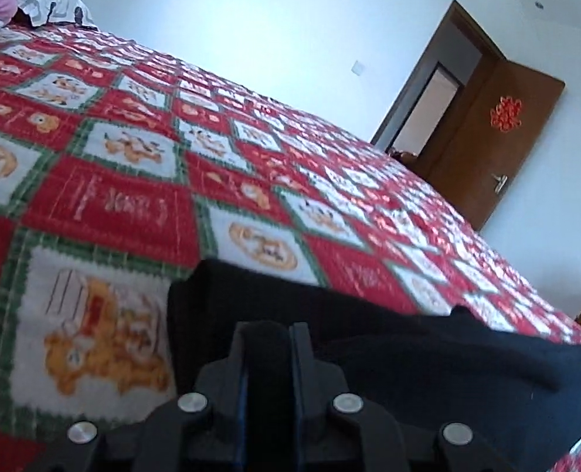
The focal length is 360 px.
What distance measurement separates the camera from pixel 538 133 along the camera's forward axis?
2319 millimetres

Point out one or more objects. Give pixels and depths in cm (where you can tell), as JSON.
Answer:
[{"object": "black pants", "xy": [428, 371]}, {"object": "bed", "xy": [105, 195], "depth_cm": 19.2}]

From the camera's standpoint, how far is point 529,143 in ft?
7.82

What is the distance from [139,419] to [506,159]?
313.7 cm

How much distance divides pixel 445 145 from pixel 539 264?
1438mm

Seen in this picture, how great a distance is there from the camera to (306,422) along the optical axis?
0.07m

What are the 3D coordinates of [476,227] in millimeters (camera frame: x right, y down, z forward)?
(1538, -78, 2690)

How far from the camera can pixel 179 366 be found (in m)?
0.12

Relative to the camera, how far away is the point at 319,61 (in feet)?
7.66

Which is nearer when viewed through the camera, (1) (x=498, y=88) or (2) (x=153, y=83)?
(2) (x=153, y=83)

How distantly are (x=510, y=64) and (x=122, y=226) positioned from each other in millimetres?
3603

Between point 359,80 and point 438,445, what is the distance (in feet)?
9.10

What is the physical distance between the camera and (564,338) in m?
0.53

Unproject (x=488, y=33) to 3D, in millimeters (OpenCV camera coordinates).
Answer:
(1830, -1838, 2530)

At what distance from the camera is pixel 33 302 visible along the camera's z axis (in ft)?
0.36

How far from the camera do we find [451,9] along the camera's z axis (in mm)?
2343

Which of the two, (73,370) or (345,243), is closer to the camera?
(73,370)
